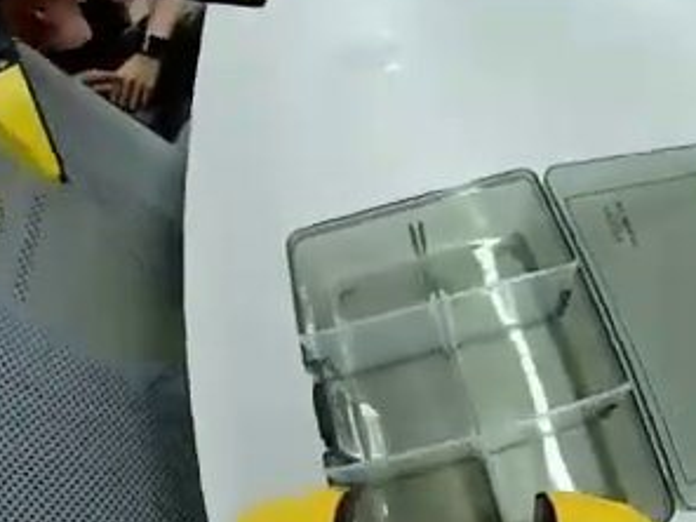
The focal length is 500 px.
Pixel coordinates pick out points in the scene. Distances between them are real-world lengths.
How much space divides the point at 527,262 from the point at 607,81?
0.158 metres

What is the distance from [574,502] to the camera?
8.9 cm

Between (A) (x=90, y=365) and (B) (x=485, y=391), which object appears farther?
(A) (x=90, y=365)

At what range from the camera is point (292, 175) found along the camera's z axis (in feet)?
1.001

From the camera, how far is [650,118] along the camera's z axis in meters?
0.265

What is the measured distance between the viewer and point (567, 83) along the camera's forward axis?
294 mm

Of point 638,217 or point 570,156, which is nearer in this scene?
point 638,217

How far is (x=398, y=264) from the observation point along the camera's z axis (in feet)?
0.831

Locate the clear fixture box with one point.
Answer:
(471, 384)

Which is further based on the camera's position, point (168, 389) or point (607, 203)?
point (168, 389)

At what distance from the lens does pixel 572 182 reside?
0.707 ft

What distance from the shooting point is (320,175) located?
300mm

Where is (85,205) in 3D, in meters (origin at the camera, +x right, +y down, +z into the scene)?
(-0.164, -0.034, 0.276)

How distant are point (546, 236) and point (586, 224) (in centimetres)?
2.0

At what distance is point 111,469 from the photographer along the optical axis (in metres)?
0.225

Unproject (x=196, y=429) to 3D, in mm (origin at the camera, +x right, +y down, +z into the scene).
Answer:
(-81, 86, 240)

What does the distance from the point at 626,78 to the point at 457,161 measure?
14.2 cm

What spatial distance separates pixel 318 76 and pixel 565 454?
29.8cm
